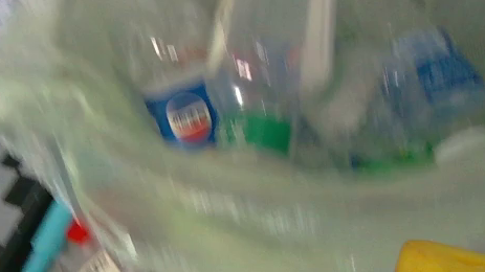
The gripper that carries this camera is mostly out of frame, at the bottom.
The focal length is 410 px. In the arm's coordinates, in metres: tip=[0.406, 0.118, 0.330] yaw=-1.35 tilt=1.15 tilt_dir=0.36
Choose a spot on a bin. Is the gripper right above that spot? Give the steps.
Bin: pixel (34, 109)
Where the gripper would land: below the image
Offset right in the image ≈ -0.063 m
Offset up in the image ≈ 0.065 m
Image right, in the arm's axes = (cos(yaw), sin(yaw)) = (cos(-1.35), sin(-1.35)) = (0.219, -0.976)
Image up, in the arm's axes = (-sin(yaw), cos(yaw)) = (0.976, 0.219)
Move = offset right · image right + offset up · image up = -0.063 · (0.219, -0.976) + 0.065 · (0.976, 0.219) = (0.050, 0.076) m
Target = tip + move = (0.406, 0.118) + (0.050, 0.076) = (0.456, 0.194) m
Length of the move = √(0.050² + 0.076²) = 0.091 m
Lined up (within 0.02 m)? 0.091 ≥ 0.02, so no
